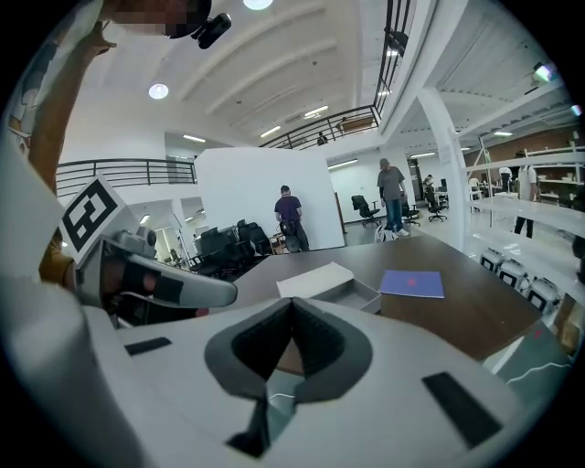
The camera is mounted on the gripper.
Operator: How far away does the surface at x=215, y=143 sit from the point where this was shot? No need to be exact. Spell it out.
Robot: Four hundred eighty-eight centimetres
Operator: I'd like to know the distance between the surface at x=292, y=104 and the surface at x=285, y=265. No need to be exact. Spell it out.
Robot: Seven hundred twenty-nine centimetres
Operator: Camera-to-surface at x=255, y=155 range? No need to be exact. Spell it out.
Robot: Two hundred ninety-nine centimetres
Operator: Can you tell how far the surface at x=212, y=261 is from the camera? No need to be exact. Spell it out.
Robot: Two hundred forty-nine centimetres
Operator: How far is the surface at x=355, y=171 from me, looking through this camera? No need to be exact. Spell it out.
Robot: Four hundred seventy-three centimetres
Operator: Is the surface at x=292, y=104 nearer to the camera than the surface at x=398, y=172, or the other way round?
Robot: The surface at x=398, y=172
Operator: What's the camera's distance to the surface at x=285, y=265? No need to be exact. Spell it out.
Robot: Eighty-six centimetres
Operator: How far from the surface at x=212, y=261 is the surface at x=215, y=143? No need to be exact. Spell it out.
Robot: Five hundred thirty-four centimetres
